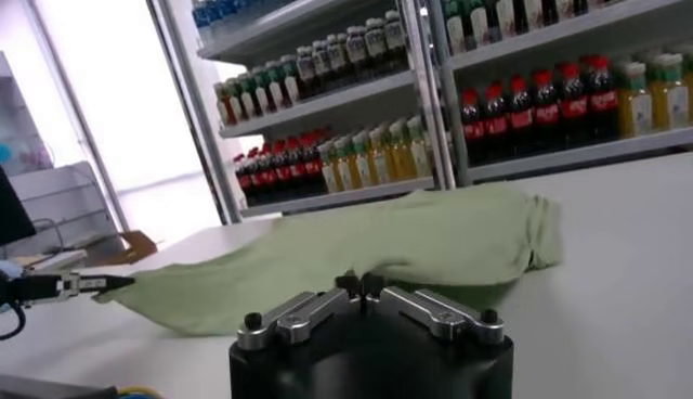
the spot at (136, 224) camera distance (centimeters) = 303.4
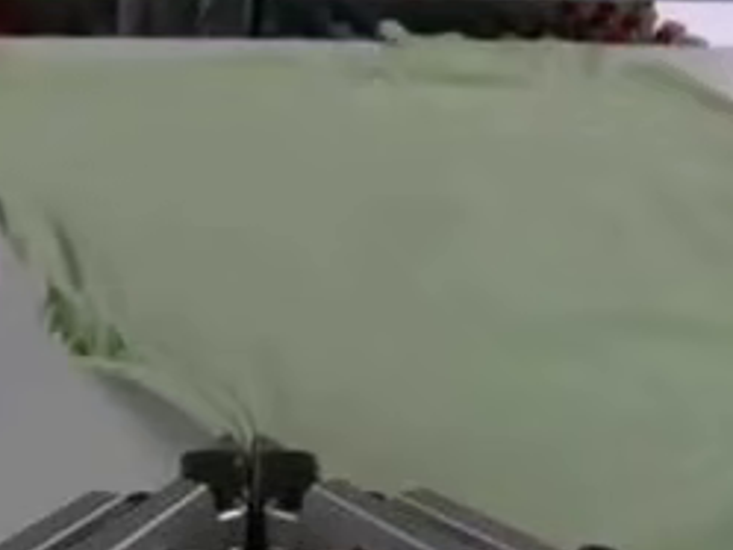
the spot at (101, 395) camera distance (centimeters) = 33.9
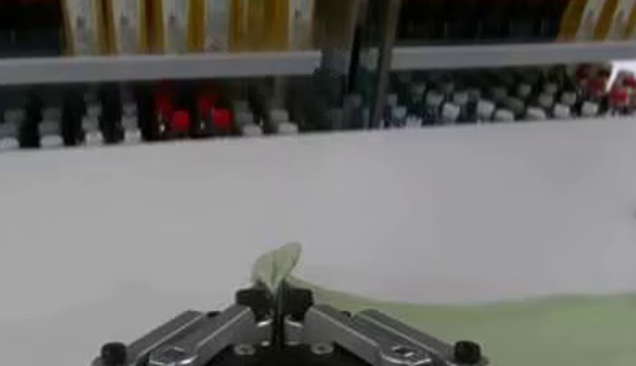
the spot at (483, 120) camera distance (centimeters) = 117.5
